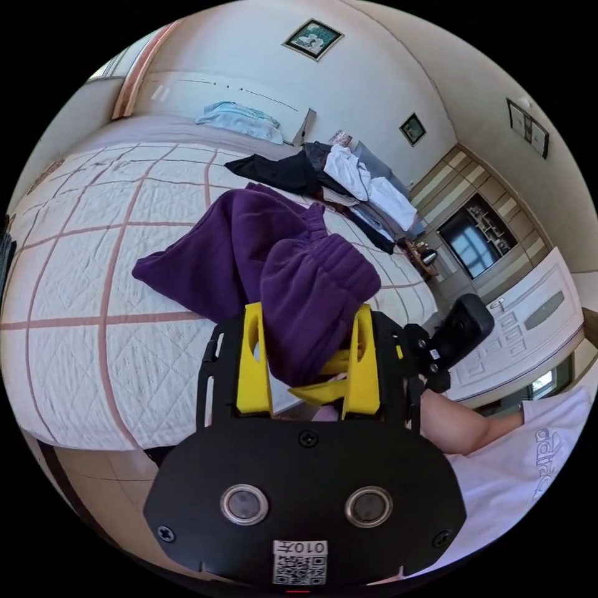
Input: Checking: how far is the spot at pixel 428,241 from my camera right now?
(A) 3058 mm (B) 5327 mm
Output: (A)
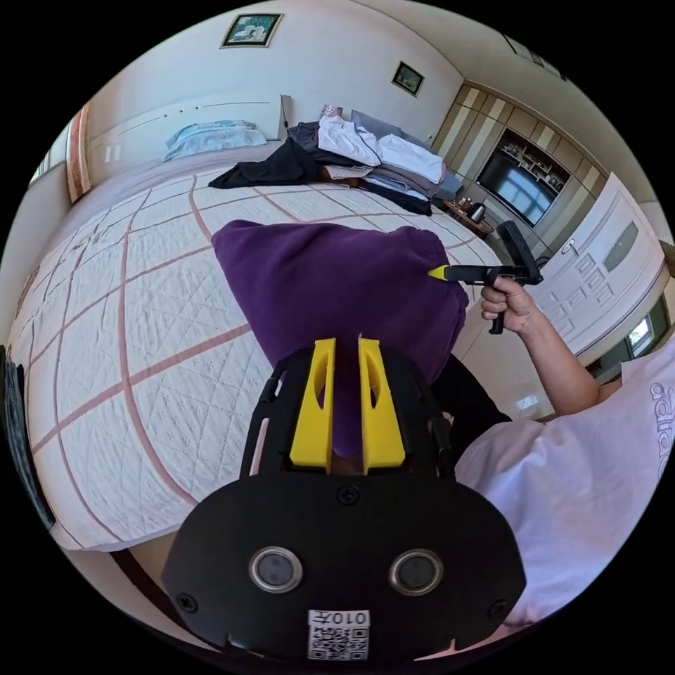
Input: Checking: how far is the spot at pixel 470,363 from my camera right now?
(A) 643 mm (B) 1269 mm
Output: (B)
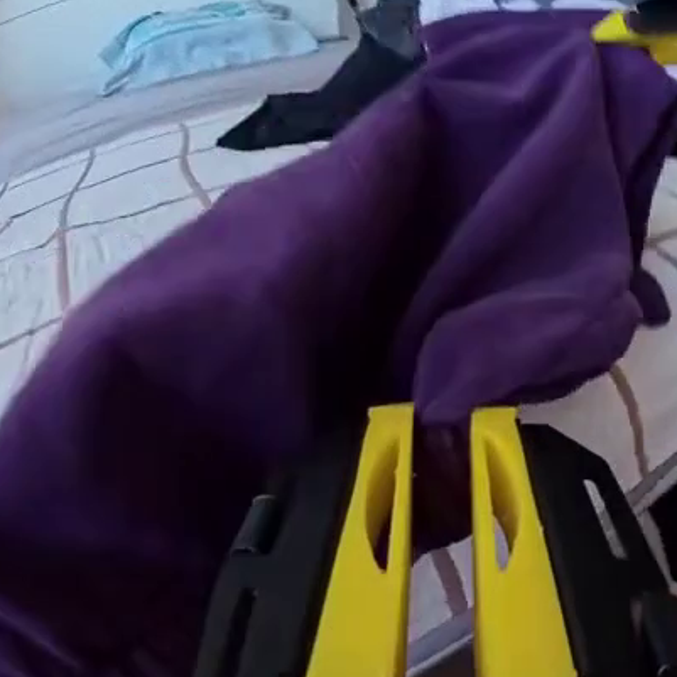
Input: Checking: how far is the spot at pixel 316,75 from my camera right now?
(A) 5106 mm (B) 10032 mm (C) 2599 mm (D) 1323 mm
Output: (D)
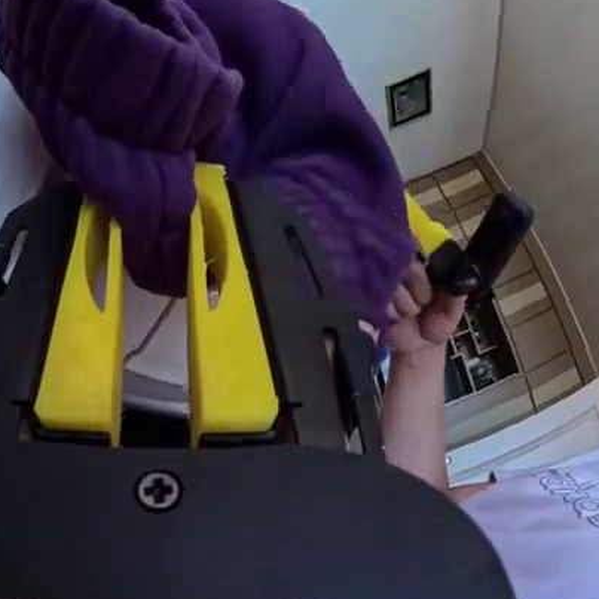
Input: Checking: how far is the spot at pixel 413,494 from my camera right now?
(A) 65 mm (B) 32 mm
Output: (A)
